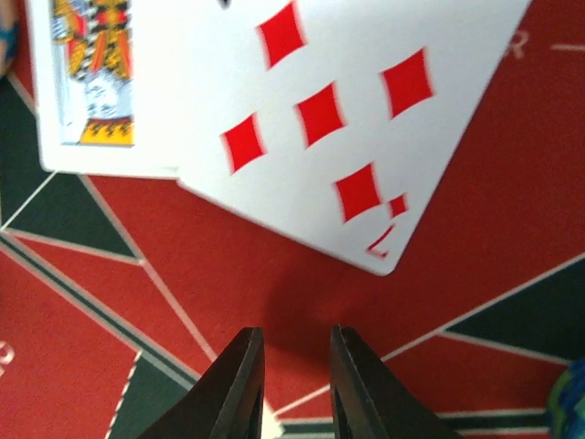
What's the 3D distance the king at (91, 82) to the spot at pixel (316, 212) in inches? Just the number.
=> 2.9
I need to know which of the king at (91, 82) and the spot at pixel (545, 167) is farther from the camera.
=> king at (91, 82)
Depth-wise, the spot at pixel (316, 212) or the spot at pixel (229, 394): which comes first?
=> spot at pixel (229, 394)
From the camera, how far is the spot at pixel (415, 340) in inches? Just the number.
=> 3.6
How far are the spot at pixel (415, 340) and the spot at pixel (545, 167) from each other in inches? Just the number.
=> 2.0
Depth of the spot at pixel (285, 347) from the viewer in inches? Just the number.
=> 4.0
